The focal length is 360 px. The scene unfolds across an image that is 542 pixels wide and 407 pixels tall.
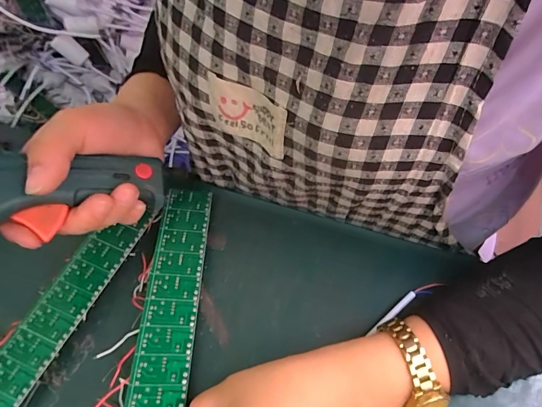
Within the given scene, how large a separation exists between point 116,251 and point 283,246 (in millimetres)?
139

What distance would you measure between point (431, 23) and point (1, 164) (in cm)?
25.1

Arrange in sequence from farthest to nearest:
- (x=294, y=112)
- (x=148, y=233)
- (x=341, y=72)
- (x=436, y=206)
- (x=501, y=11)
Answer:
(x=148, y=233)
(x=436, y=206)
(x=294, y=112)
(x=341, y=72)
(x=501, y=11)

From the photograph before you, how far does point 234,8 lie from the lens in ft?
0.67

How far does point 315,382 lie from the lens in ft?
0.63

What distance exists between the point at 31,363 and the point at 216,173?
0.20 meters

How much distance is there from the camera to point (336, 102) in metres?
0.19

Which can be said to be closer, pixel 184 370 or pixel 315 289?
pixel 184 370

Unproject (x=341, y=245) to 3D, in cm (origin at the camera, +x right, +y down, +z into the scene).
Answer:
(6.1, 3.7, 30.0)

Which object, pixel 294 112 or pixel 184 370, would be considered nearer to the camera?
pixel 294 112

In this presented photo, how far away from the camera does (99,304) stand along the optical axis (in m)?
0.30

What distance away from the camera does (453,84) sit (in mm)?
161

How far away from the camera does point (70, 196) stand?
0.26 m

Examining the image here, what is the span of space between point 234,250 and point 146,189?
0.09m

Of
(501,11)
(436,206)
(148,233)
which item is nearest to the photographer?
(501,11)

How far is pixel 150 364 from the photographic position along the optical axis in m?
0.25

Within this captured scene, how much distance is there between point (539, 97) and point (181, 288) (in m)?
0.26

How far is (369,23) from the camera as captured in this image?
163mm

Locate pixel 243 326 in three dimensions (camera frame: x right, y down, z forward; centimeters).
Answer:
(-2.1, 9.7, 27.7)

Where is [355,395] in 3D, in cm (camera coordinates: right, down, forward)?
(4.8, 10.9, 19.0)

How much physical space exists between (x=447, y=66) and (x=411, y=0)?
1.25 inches

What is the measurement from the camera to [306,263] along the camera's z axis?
29.7 centimetres

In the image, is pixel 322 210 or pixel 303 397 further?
pixel 322 210
